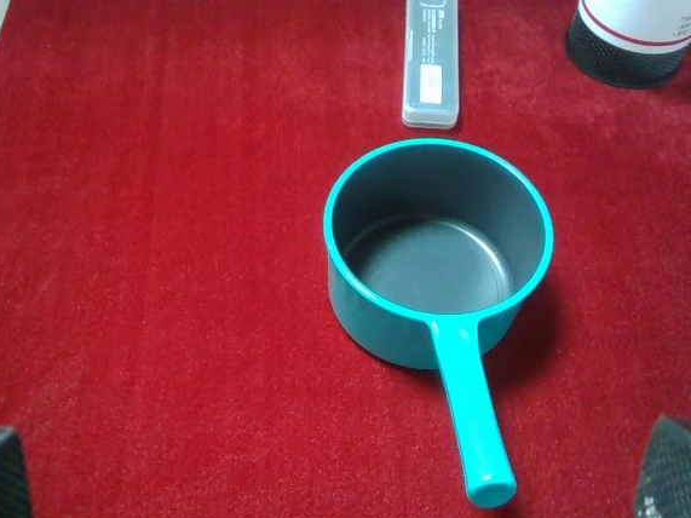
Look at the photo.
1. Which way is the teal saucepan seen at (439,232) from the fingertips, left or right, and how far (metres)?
Right 0.075 m
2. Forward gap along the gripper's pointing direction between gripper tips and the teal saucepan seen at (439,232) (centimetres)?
30.8 cm
